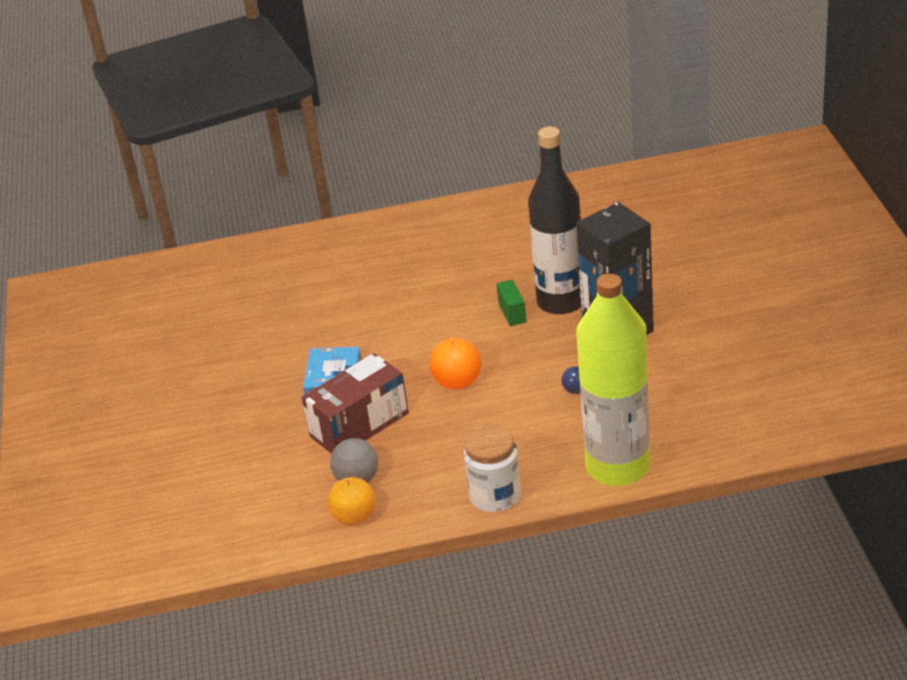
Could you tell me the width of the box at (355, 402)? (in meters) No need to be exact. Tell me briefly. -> It measures about 0.1 m.
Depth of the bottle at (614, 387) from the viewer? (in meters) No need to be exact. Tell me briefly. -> About 2.1 m from the camera.
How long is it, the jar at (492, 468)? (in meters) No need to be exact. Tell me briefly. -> Approximately 0.1 m.
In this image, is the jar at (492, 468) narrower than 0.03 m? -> no
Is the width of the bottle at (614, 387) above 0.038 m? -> yes
